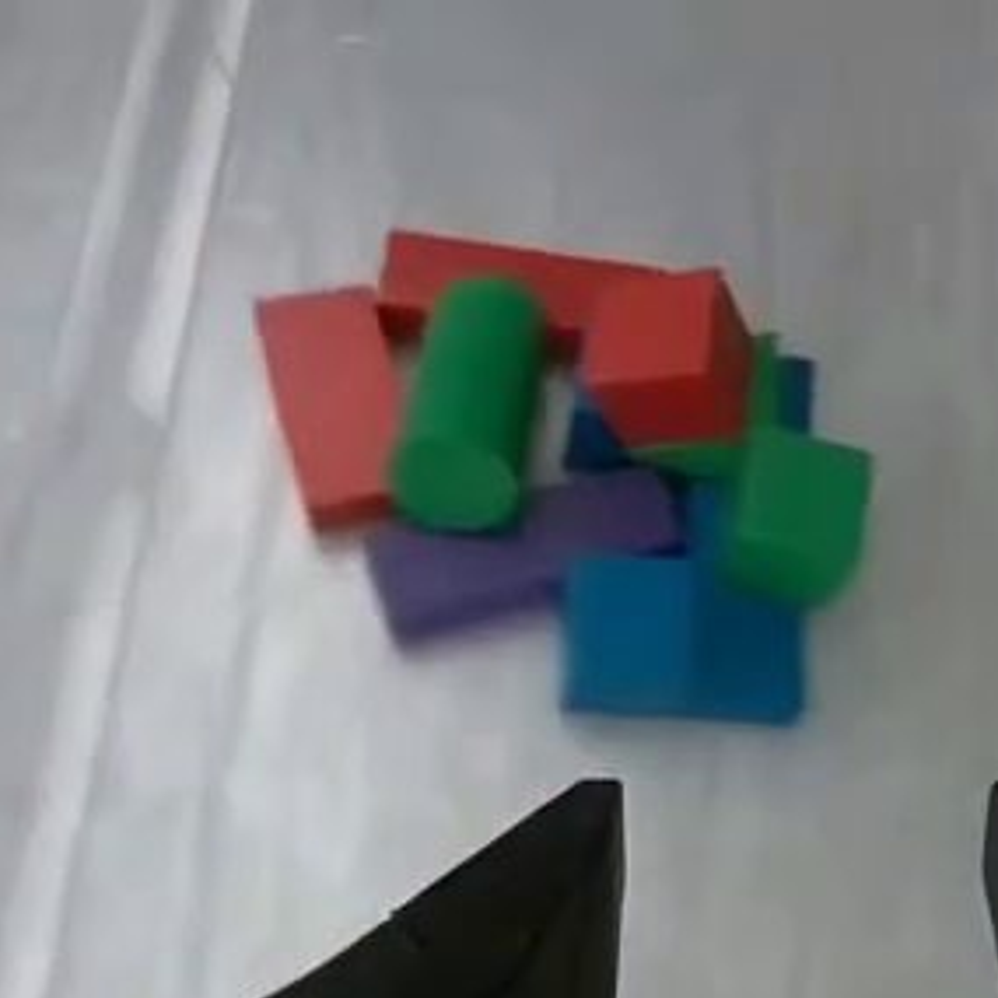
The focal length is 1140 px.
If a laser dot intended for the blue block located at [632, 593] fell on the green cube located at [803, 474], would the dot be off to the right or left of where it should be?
right
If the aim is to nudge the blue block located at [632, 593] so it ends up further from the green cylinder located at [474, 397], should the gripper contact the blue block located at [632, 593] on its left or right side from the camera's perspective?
left
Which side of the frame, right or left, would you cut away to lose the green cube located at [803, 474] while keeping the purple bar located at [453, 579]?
right
